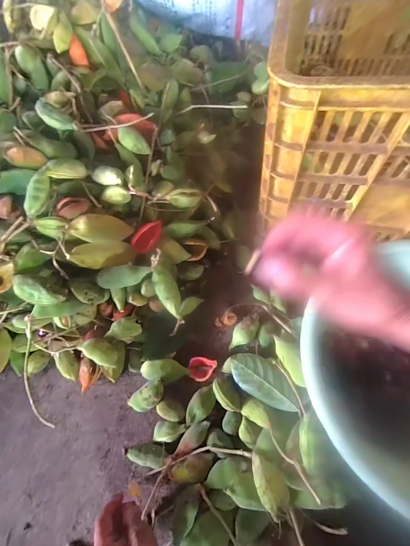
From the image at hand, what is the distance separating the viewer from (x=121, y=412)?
457mm

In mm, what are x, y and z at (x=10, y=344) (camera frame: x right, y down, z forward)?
(-352, 130, 465)

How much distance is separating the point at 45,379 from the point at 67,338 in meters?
0.118

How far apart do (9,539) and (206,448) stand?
33.4cm

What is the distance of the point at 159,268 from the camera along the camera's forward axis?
16.93 inches

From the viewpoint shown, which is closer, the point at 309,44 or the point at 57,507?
the point at 57,507

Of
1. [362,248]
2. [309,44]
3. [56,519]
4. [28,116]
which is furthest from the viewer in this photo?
[309,44]

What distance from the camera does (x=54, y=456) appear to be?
1.451ft

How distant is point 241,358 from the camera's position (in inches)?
17.07

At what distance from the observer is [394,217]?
0.431 meters

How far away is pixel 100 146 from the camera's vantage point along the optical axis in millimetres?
502

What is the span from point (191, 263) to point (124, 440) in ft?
1.092

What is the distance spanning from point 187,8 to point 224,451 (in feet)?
3.237

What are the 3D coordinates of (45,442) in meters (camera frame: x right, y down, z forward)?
(-0.279, 0.298, 0.451)

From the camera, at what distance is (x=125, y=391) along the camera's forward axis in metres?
0.470

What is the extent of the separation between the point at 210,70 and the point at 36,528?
94.9 cm

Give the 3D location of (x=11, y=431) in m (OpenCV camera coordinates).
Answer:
(-0.349, 0.286, 0.462)

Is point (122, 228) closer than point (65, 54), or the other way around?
point (122, 228)

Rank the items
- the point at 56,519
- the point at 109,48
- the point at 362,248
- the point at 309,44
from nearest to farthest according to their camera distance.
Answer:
1. the point at 362,248
2. the point at 56,519
3. the point at 109,48
4. the point at 309,44

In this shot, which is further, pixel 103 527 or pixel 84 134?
pixel 84 134

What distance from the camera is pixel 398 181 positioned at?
0.360 m

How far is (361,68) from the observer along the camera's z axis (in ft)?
2.313

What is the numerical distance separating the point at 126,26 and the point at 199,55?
0.176 meters
